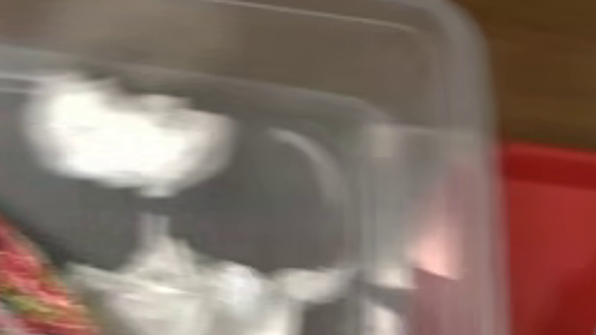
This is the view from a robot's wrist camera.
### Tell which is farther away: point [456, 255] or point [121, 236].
point [121, 236]

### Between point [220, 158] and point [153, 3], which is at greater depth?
point [220, 158]

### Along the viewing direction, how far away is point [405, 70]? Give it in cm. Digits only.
26.4

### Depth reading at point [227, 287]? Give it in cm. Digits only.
24.4

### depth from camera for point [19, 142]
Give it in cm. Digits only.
29.3

